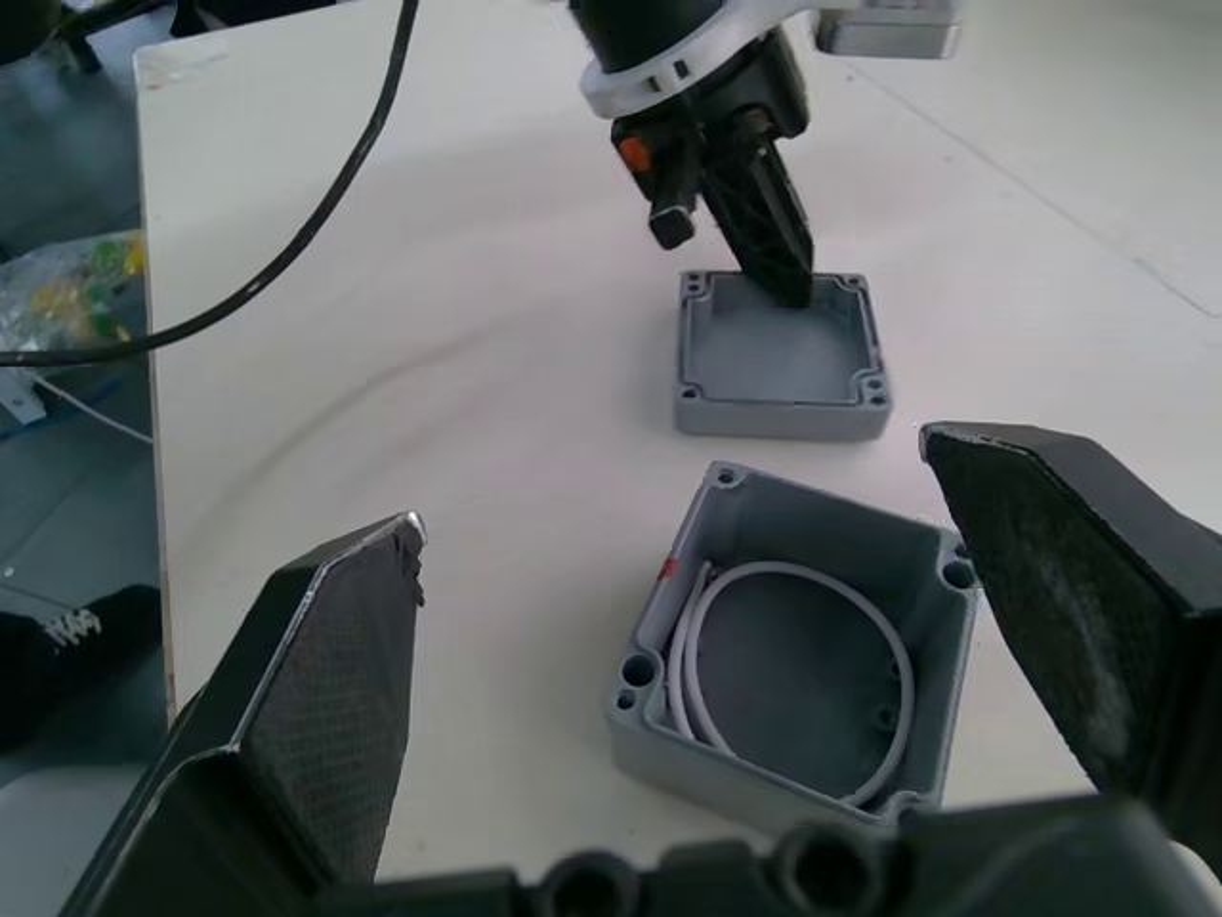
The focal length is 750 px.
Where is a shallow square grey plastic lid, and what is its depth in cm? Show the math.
Position in the image: (783, 356)
Opposite edges: (679, 353), (882, 358)
Size in pixels = sqrt((882 - 679)^2 + (358 - 353)^2) = 203 px
Real size: about 6.9 cm
Depth = focal length * real size / size in pixels = 750 * 6.9 / 203 = 25.5 cm
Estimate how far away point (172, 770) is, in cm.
5.8
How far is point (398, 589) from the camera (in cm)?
9.3
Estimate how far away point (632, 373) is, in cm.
25.9
